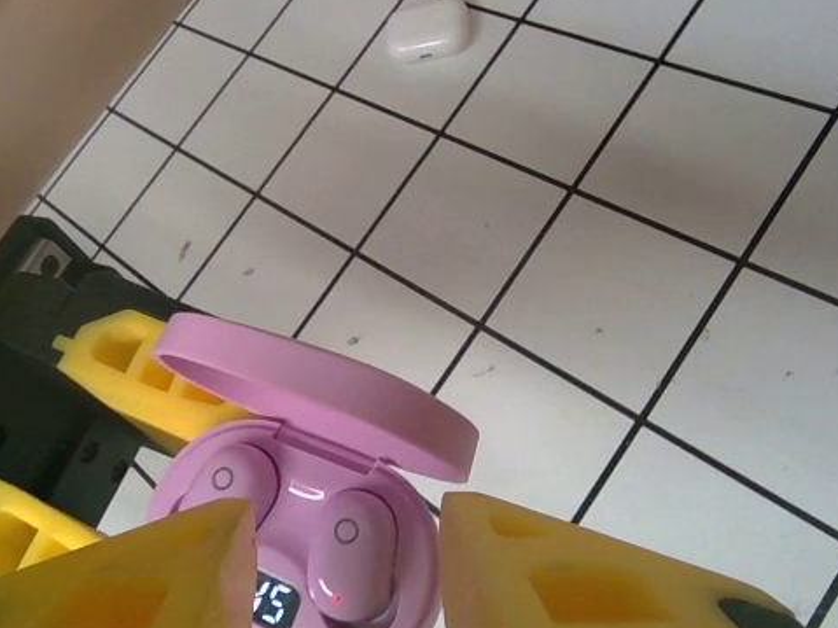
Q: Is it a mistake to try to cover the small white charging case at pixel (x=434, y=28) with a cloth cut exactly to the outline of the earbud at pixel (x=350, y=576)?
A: Yes.
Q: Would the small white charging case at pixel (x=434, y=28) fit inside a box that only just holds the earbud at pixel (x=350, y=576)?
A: No.
